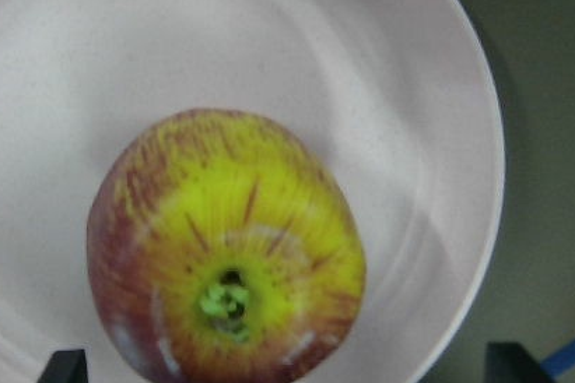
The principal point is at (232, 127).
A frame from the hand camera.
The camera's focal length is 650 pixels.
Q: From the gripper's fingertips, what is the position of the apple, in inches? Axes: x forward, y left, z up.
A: (-0.3, 0.5, 1.0)
